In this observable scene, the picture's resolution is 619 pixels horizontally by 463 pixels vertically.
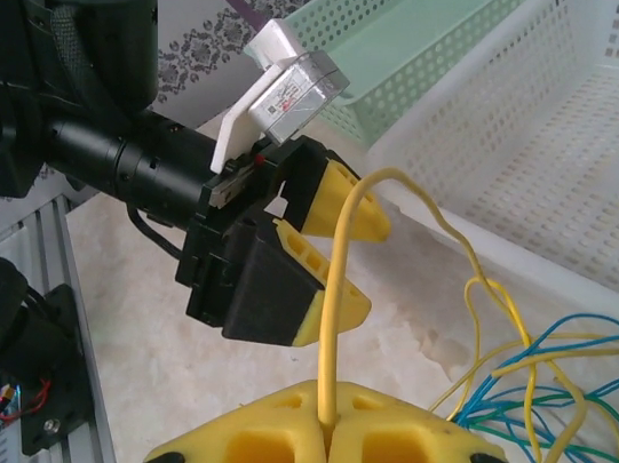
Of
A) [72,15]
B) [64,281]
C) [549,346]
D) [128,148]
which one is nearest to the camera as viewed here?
[72,15]

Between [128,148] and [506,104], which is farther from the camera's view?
[506,104]

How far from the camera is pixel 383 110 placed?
482 millimetres

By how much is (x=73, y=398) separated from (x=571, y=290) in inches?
17.21

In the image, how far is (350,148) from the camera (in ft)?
1.76

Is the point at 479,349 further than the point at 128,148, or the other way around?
the point at 479,349

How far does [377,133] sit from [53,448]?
44.8cm

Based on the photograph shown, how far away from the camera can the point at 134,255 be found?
21.92 inches

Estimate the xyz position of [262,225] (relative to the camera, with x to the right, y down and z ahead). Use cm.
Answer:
(-2.1, -0.3, 20.0)

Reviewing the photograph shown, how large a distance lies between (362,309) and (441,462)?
149 mm

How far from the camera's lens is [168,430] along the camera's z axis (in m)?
0.39

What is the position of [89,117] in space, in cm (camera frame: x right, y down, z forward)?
(-11.0, -5.7, 22.8)

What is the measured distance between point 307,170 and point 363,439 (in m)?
0.24

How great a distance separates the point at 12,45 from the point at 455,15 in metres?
0.59

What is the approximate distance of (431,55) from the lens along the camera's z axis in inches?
18.64

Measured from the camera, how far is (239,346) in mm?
417

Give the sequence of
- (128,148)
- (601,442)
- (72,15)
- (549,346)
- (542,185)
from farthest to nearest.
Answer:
(542,185)
(549,346)
(601,442)
(128,148)
(72,15)

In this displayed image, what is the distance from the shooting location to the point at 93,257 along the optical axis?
584 mm

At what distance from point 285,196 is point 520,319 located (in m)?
0.20

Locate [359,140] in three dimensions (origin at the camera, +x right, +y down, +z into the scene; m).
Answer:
(0.058, -0.104, 0.511)

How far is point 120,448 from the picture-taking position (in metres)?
0.40

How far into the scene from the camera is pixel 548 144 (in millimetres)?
424

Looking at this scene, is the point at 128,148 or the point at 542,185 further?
the point at 542,185
